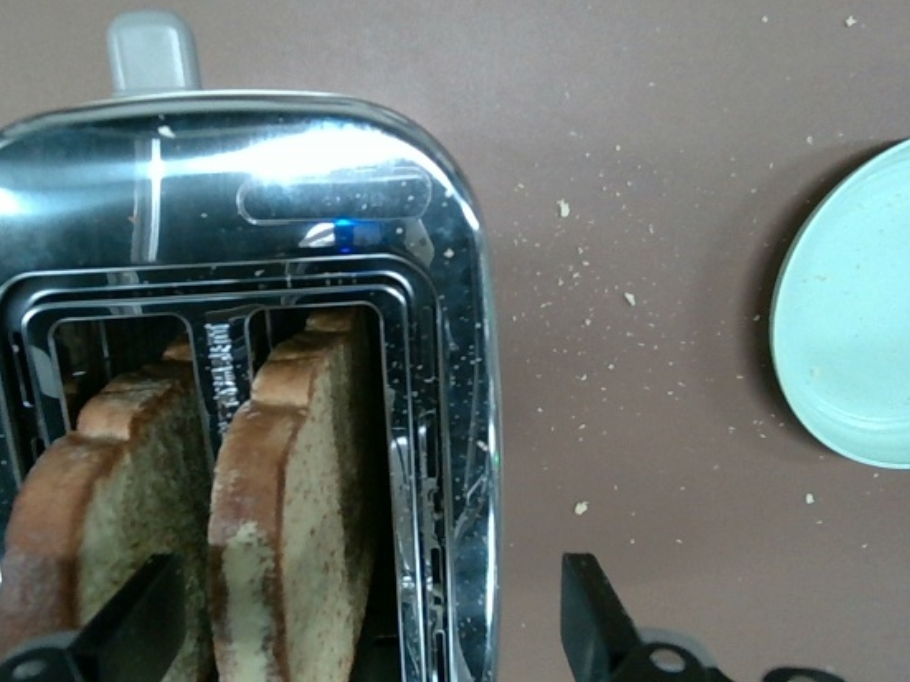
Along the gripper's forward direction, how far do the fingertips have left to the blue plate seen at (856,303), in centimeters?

21.9 cm forward.

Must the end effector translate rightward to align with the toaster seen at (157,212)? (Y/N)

N

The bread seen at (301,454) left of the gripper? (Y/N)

Y

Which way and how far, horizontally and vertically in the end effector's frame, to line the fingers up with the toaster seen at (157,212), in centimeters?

The alignment correction needed for the toaster seen at (157,212) in the gripper's own frame is 5.5 cm to the left and 9.1 cm up.

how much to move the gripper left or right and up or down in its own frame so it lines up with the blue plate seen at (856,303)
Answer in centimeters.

Go 27.2 cm to the right and 5.7 cm up.

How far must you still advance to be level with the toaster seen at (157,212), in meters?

0.006 m from the fingertips.

